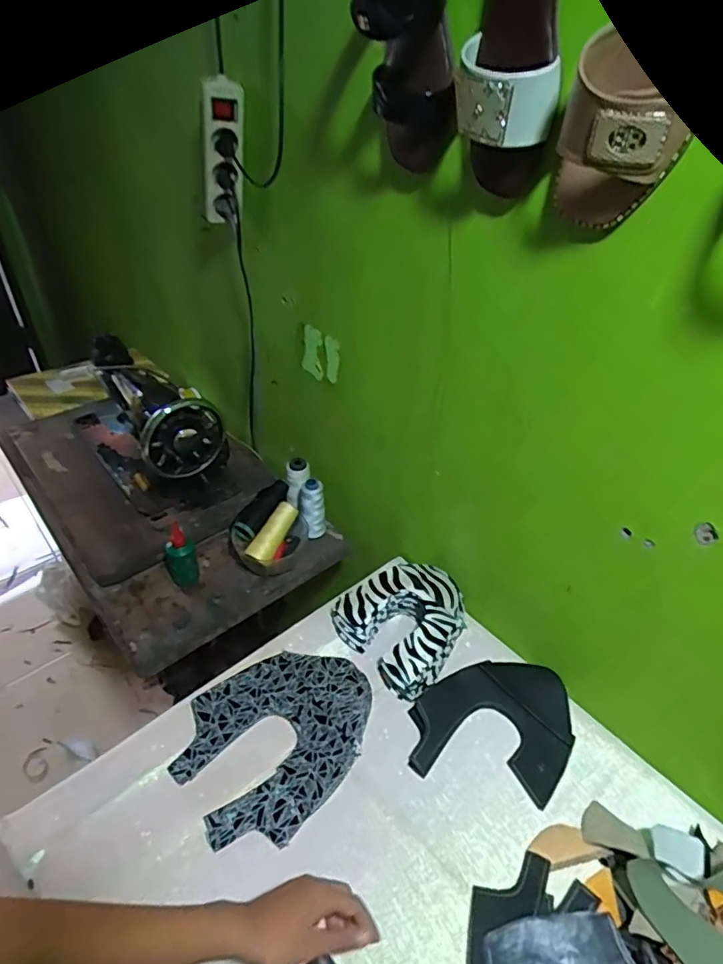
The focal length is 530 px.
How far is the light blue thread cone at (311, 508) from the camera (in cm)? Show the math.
Edges: (309, 478), (315, 539)
True size ≈ 10.5 cm
Apparent size = √((315 - 309)² + (539 - 478)²) = 61 px
Distance from the camera = focal length · true size / apparent size = 530 · 10.5 / 61 = 91.2 cm
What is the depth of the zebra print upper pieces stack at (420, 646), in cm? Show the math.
Edges: (347, 591), (436, 682)
True size ≈ 18.6 cm
Apparent size = √((436 - 347)² + (682 - 591)²) = 127 px
Distance from the camera = focal length · true size / apparent size = 530 · 18.6 / 127 = 77.6 cm
